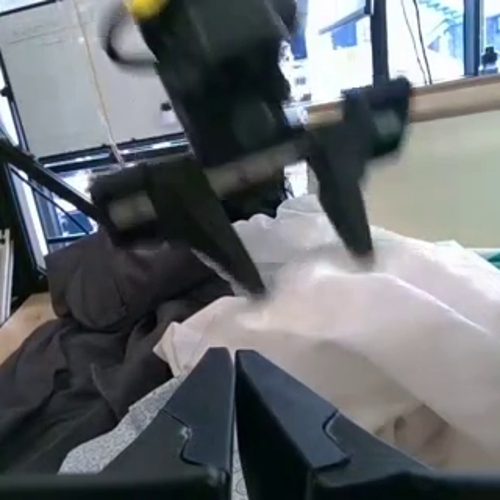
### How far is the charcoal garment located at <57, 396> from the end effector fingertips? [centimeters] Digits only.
35.3

